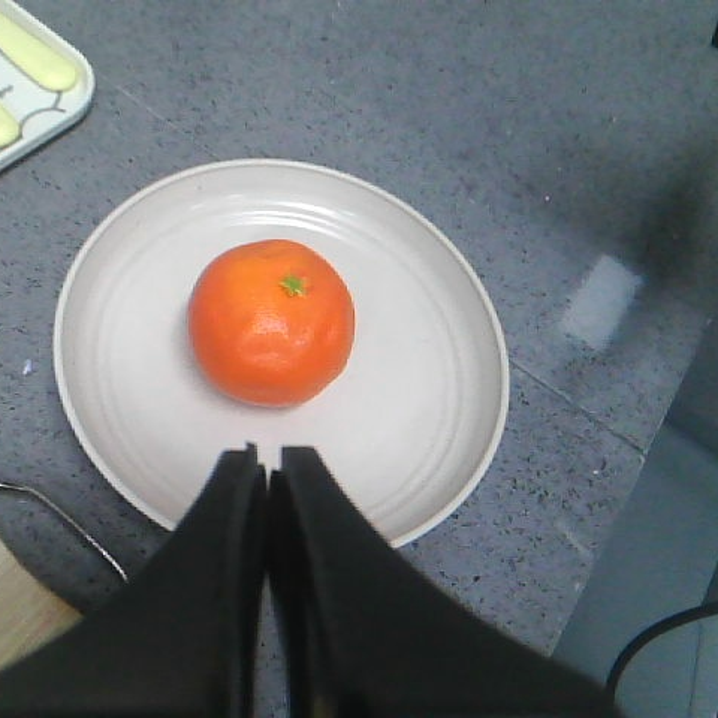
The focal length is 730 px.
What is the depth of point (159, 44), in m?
0.441
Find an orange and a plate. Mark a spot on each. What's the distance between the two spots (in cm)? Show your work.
Orange: pixel (269, 322), depth: about 29.0 cm
Plate: pixel (133, 406), depth: about 31.9 cm
Difference in the image plane: about 6.9 cm
Depth difference = 31.9 - 29.0 = 2.9 cm
Distance = sqrt(difference in the image plane^2 + depth difference^2) = sqrt(6.9^2 + 2.9^2) = 7.5 cm
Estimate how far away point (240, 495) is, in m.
0.102
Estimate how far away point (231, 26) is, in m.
0.458
